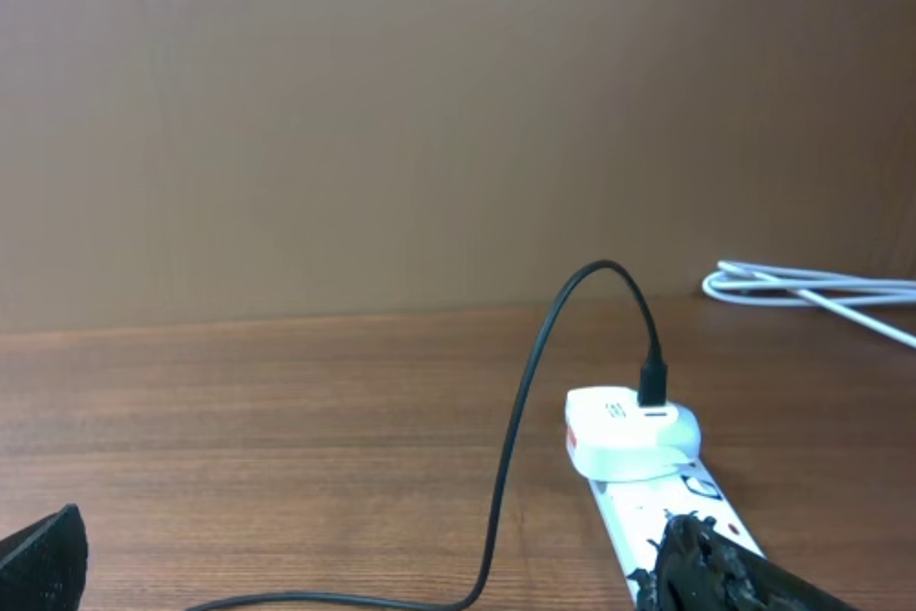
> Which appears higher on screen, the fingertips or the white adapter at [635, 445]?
The white adapter at [635, 445]
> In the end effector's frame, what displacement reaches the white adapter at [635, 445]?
Right 14.4 cm, down 12.4 cm and forward 19.7 cm
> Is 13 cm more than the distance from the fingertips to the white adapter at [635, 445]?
No
